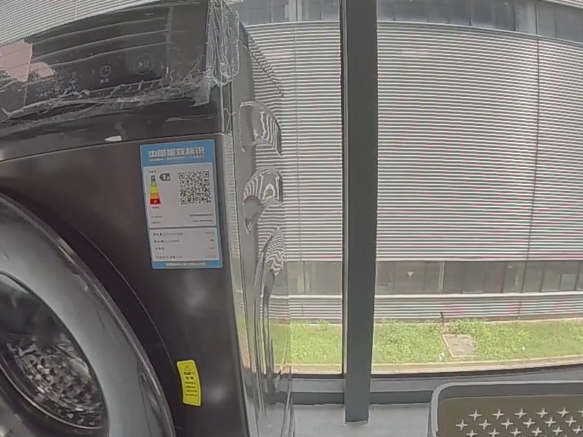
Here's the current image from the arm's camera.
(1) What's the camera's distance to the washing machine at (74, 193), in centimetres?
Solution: Roughly 29.7 cm from the viewpoint.
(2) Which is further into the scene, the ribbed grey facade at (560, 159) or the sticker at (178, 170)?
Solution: I'd go with the ribbed grey facade.
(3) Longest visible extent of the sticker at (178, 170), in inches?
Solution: 4.2 in.
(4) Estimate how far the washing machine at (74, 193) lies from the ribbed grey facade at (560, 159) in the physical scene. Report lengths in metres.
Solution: Best guess: 1.106 m.
